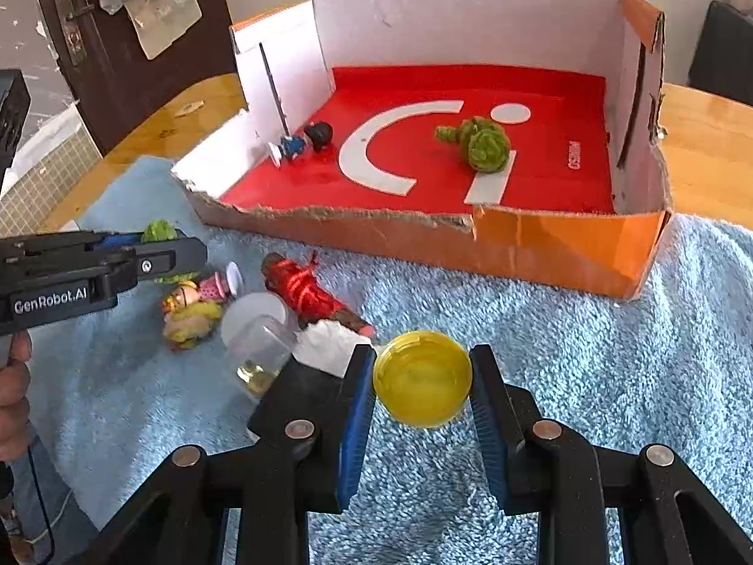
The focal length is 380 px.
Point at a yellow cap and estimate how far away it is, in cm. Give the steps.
Location: (422, 382)
Opposite edges: (423, 330), (423, 428)
Apparent span = 428 - 330 = 98 px
True span ≈ 3.0 cm
Distance from the camera = focal length · true span / apparent span = 380 · 3.0 / 98 = 11.6 cm
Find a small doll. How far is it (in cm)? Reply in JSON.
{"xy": [213, 287], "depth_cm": 18.8}
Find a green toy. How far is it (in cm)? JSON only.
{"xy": [158, 232], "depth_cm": 16.6}
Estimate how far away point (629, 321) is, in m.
0.151
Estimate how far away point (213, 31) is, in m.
1.225
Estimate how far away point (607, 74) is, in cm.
25.5
